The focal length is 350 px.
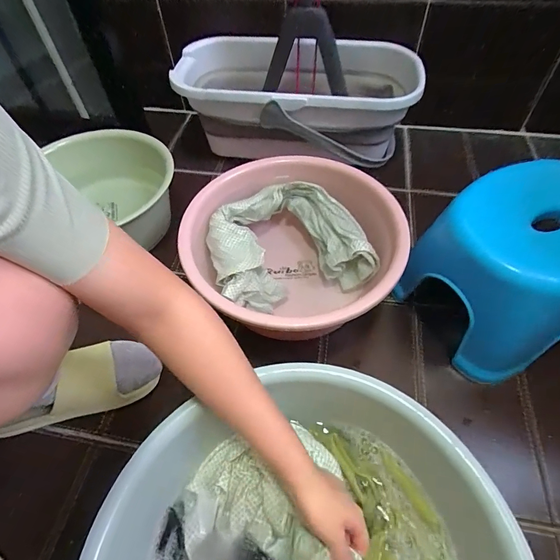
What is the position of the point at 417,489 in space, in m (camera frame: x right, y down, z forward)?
(0.158, 0.241, 0.402)

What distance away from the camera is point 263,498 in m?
0.401

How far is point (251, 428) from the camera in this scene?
1.106 feet

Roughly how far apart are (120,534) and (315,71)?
94.8 centimetres

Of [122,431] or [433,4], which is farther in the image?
[433,4]

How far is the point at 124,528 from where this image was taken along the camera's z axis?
13.48 inches

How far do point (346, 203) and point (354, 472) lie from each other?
404mm

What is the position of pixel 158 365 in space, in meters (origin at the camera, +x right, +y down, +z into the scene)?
(-0.186, 0.131, 0.535)

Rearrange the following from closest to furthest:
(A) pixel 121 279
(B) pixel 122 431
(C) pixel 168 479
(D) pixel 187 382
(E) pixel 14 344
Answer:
(E) pixel 14 344, (A) pixel 121 279, (D) pixel 187 382, (C) pixel 168 479, (B) pixel 122 431

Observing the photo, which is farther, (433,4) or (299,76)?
(299,76)

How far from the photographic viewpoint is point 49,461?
0.491 m

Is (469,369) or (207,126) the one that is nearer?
(469,369)

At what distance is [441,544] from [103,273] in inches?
16.90

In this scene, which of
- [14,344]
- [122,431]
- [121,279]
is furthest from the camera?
[122,431]

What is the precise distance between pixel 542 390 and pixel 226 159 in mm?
837

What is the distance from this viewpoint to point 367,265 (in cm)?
54.4

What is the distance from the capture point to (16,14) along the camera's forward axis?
2.335 feet

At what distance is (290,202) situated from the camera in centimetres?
62.9

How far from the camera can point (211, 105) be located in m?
0.762

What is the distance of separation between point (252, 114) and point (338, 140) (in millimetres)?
191

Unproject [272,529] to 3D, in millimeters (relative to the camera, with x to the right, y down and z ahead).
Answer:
(-8, 283, 396)

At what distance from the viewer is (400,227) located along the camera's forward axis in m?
0.520

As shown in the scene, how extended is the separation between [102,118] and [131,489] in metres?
0.857
